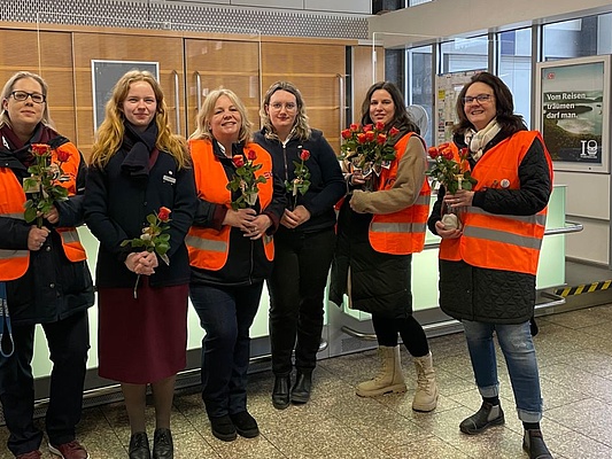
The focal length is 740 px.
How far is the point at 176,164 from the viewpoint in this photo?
299 cm

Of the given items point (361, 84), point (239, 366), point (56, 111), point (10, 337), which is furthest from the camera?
point (361, 84)

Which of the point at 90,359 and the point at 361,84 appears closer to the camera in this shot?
the point at 90,359

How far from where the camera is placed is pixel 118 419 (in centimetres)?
359

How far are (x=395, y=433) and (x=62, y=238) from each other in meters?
1.74

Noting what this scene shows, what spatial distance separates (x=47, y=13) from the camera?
6.46m

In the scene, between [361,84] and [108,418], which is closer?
[108,418]

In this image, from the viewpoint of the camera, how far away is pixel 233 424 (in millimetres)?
3424

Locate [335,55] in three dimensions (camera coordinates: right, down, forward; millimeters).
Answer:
(303, -1774, 7531)

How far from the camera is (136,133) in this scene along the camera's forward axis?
291 centimetres

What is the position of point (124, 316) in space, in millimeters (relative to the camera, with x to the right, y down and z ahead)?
(-722, 345, 2908)

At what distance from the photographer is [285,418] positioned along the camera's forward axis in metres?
3.61

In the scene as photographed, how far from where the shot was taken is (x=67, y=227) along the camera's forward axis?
2.91m

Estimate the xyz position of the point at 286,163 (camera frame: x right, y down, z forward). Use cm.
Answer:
(-9, -32, 353)

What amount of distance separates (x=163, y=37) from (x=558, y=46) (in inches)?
144

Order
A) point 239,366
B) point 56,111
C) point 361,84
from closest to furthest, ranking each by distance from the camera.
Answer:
1. point 239,366
2. point 56,111
3. point 361,84

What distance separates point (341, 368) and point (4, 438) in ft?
6.21

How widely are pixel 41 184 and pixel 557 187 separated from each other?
3.92 meters

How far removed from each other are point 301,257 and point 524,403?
1.20 m

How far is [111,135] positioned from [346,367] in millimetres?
2141

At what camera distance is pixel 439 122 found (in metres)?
7.42

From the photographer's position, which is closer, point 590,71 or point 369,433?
point 369,433

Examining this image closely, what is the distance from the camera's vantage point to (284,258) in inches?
139
